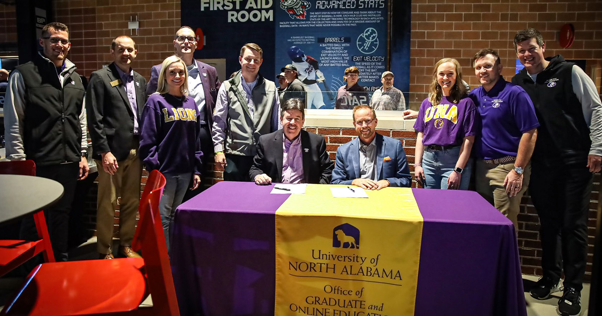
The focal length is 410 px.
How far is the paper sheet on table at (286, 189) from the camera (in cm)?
246.9
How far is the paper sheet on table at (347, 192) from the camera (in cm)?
240.6
